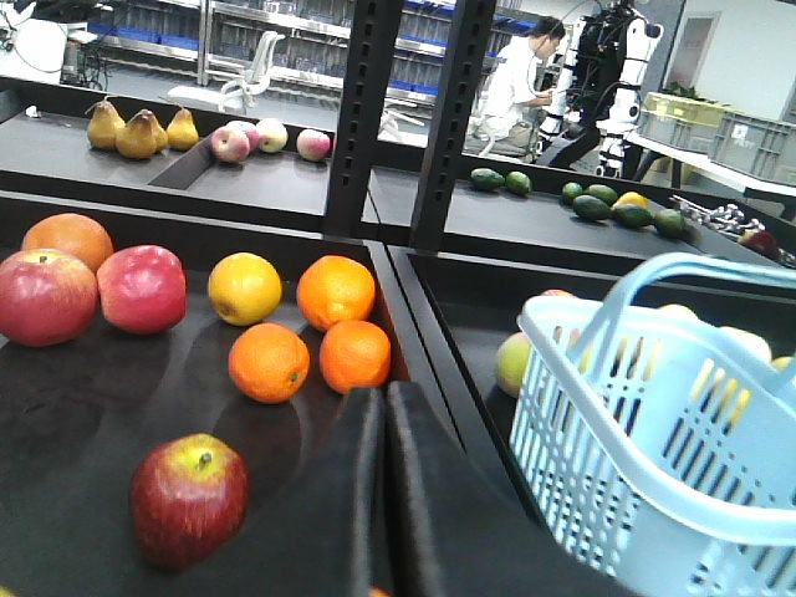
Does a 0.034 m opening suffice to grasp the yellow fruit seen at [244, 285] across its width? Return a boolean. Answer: false
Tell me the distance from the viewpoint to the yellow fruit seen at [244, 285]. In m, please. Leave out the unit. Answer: 0.686
